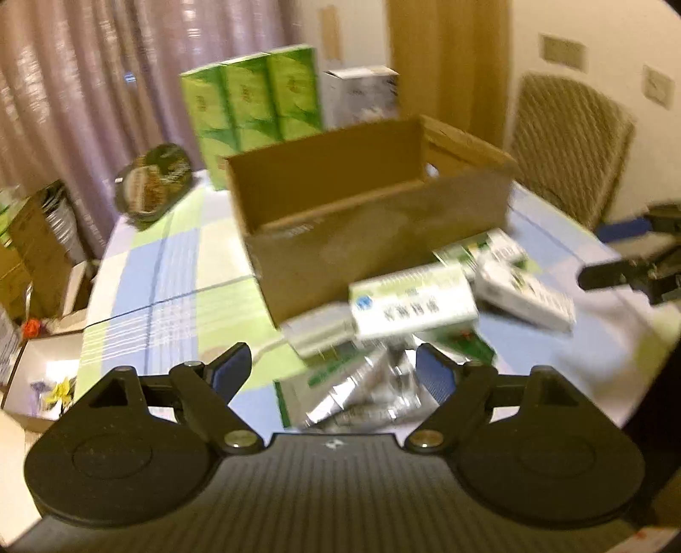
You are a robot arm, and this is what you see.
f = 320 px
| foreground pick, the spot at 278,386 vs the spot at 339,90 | the spot at 278,386 |
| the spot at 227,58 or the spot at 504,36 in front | the spot at 504,36 |
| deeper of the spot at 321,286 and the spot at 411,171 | the spot at 411,171 |
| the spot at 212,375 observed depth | 9.9 centimetres |
